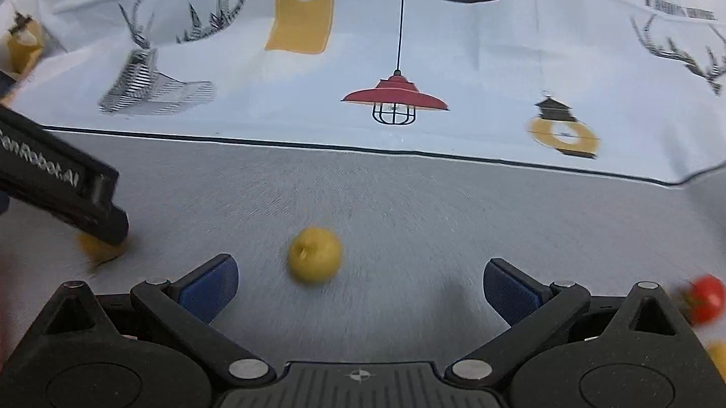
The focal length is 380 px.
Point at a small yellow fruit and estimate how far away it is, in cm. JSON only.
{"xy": [315, 252], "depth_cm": 17.1}
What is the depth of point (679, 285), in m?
0.162
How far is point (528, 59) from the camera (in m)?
0.328
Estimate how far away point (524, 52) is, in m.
0.330
